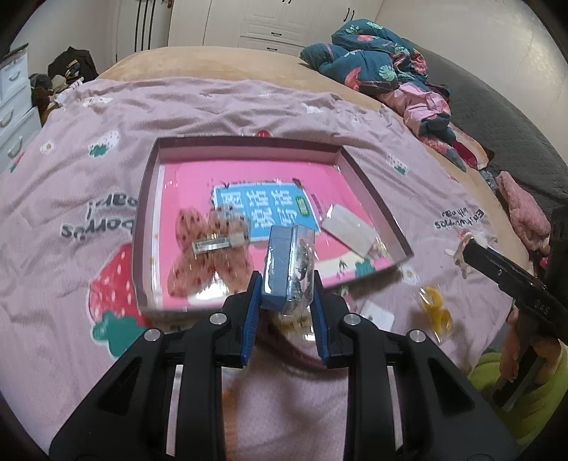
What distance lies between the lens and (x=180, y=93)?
39.2 centimetres

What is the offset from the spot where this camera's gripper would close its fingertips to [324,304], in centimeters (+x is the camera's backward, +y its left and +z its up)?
(4.3, -1.8, 0.1)

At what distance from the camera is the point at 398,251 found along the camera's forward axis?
0.270 metres

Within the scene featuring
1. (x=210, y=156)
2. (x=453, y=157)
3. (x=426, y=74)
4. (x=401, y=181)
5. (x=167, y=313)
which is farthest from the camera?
(x=426, y=74)

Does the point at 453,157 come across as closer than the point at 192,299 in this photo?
No

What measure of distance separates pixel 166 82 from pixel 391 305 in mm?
685

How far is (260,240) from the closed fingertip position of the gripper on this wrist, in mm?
114

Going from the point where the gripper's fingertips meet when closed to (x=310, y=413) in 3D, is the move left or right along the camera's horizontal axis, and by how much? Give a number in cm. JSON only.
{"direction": "right", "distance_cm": 2.3}

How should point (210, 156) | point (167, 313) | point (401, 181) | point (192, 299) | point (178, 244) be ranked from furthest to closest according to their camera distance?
point (401, 181) > point (210, 156) > point (178, 244) > point (192, 299) > point (167, 313)

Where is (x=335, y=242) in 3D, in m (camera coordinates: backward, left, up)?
(-0.271, -0.065, -0.021)

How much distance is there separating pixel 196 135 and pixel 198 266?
0.190 m

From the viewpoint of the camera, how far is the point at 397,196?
1.221ft

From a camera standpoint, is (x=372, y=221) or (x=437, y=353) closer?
(x=437, y=353)

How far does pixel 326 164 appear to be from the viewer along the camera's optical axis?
378mm

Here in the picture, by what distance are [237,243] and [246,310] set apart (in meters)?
0.117

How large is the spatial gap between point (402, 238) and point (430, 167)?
42.5 cm

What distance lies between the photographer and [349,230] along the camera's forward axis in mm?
269

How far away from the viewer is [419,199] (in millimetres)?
387

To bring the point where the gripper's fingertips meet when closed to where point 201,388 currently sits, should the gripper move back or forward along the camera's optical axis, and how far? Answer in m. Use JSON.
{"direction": "back", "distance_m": 0.087}

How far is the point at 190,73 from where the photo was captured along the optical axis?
0.581 meters

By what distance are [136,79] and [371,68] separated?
1.104 m

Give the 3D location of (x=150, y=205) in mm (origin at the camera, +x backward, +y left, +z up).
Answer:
(-214, 151, 23)

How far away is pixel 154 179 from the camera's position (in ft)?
0.770

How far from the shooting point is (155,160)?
0.239 m

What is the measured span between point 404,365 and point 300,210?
0.785 ft

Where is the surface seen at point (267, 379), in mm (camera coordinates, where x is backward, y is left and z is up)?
(-152, 14, -130)
